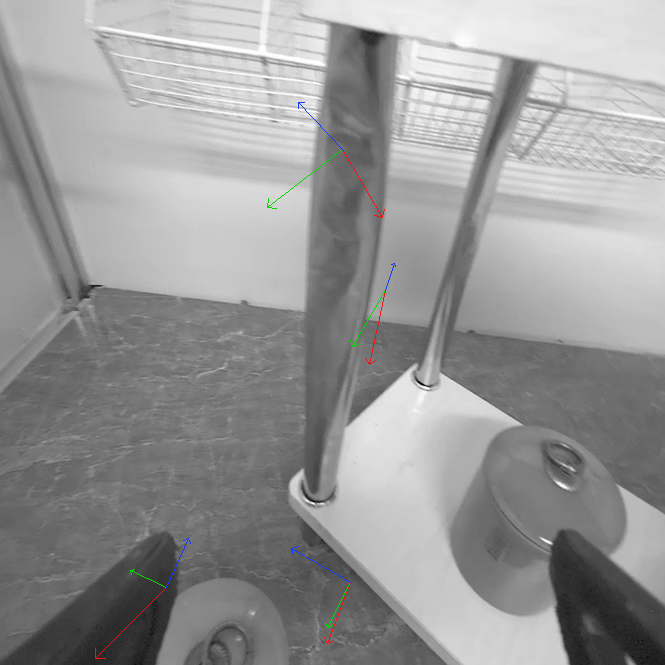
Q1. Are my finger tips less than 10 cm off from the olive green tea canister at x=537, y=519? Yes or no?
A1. No.

